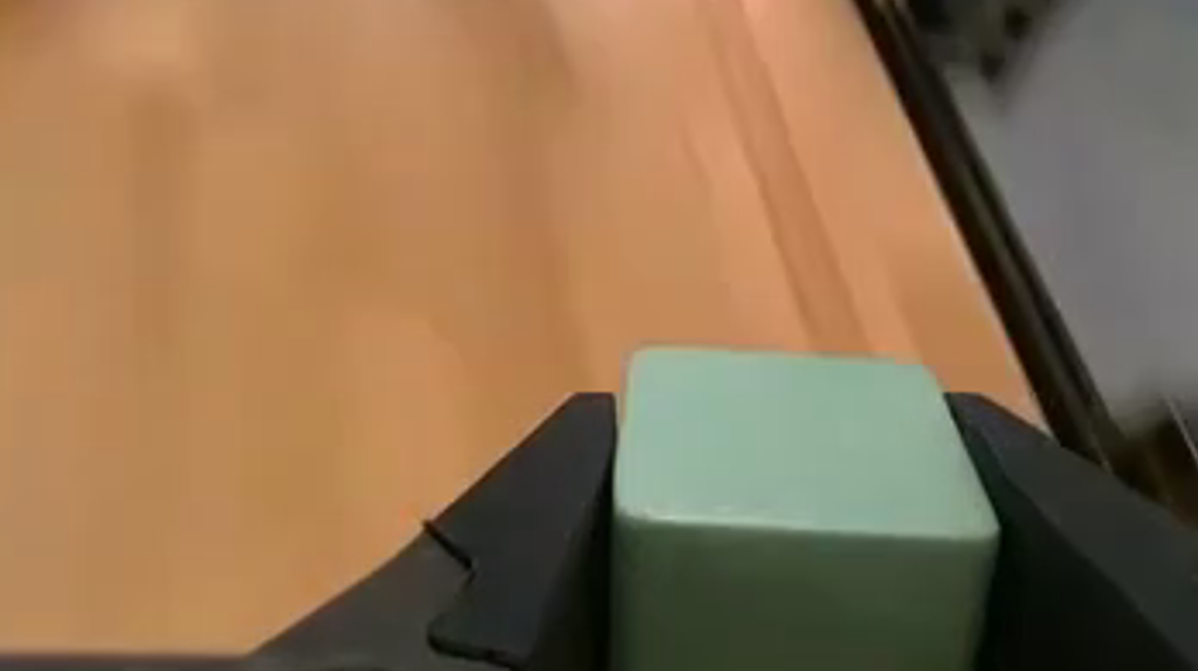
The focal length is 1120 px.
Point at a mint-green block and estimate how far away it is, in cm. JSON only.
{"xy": [800, 500], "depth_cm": 8.4}
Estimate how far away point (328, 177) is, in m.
0.450
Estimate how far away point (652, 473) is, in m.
0.085
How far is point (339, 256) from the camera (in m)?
0.428
